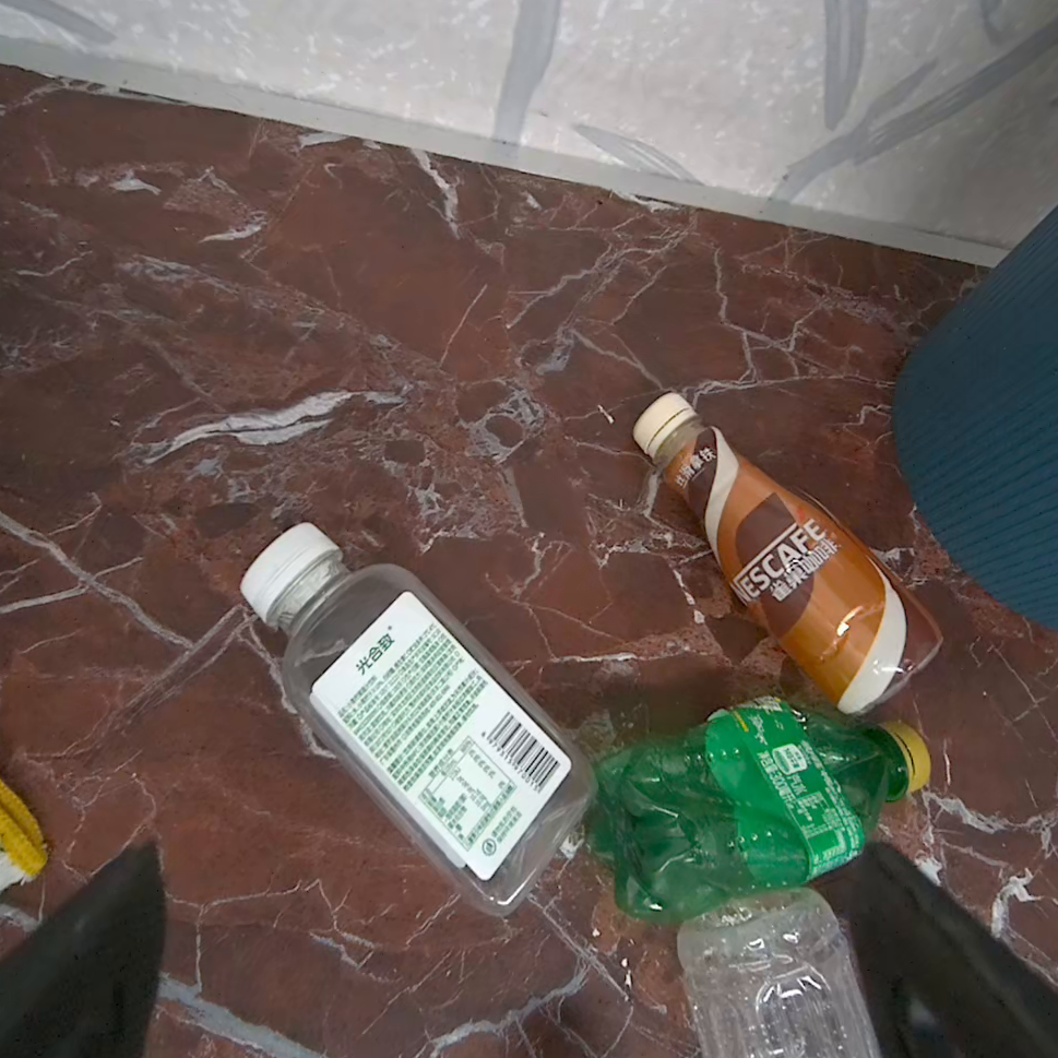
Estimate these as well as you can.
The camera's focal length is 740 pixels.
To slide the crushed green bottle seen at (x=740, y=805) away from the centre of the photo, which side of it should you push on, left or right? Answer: left
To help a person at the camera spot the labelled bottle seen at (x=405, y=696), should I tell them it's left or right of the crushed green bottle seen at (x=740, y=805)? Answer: left
